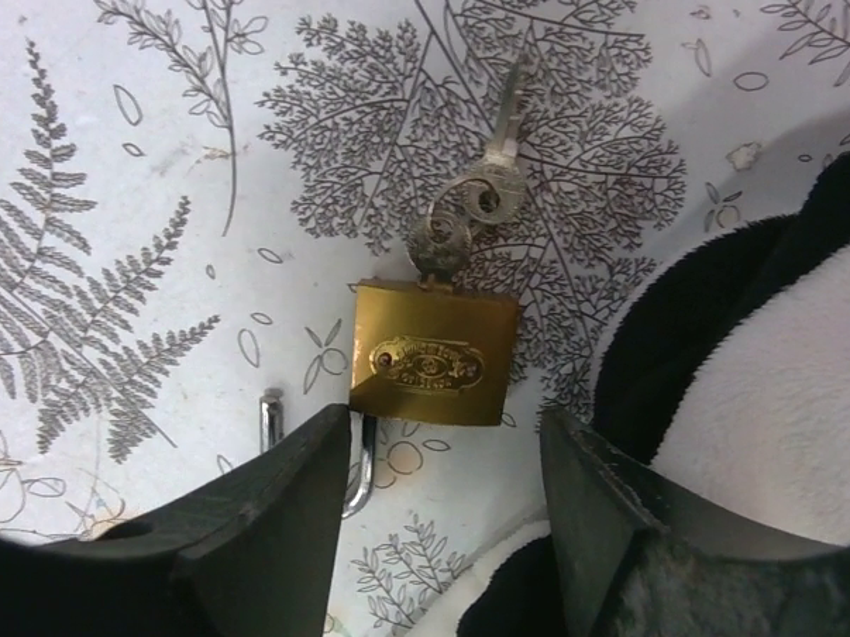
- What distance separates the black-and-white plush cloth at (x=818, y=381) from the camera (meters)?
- 0.094m
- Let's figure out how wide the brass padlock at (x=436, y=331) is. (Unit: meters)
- 0.036m
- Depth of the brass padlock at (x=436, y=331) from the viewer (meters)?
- 0.139m
